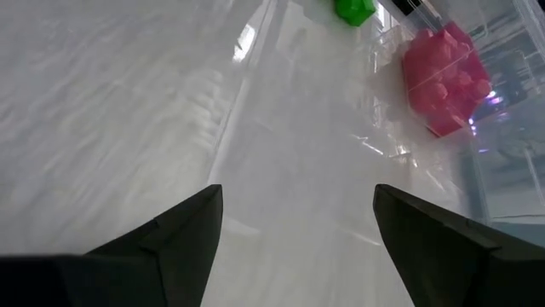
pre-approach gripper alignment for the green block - 9.8 centimetres to the right, 10.2 centimetres up
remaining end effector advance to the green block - 30.1 centimetres
